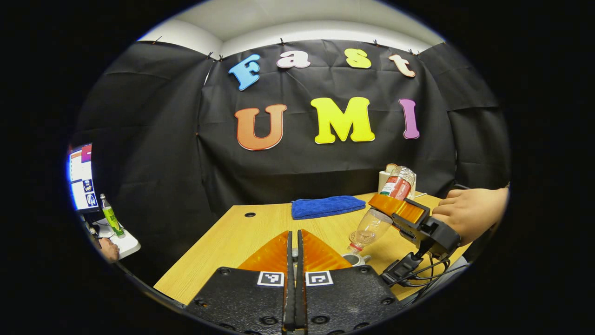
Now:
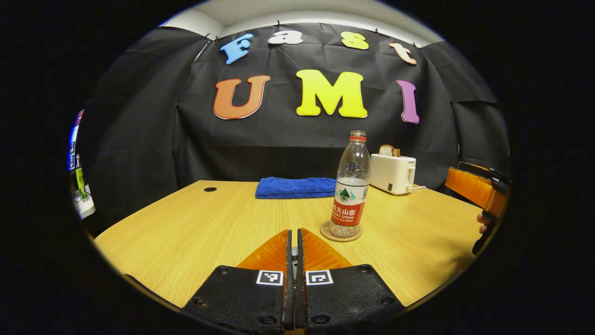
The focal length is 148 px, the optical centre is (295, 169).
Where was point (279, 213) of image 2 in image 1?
[318, 230]
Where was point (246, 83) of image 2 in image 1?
[265, 113]
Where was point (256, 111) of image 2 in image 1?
[280, 142]
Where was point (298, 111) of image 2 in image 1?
[316, 140]
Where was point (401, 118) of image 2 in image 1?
[403, 136]
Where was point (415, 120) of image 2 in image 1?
[416, 135]
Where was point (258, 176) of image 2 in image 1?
[288, 199]
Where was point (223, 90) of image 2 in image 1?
[243, 121]
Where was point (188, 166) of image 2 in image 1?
[218, 193]
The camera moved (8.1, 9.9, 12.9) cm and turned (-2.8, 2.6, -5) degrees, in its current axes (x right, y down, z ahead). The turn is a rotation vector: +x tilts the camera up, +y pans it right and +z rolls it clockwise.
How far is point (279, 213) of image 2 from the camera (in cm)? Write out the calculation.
Match in image 1: (318, 230)
Lens distortion: too large to triangulate
Depth by eye ~ 36.5 cm
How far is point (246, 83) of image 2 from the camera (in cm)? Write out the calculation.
Match in image 1: (265, 113)
Lens distortion: too large to triangulate
Depth by eye ~ 64.4 cm
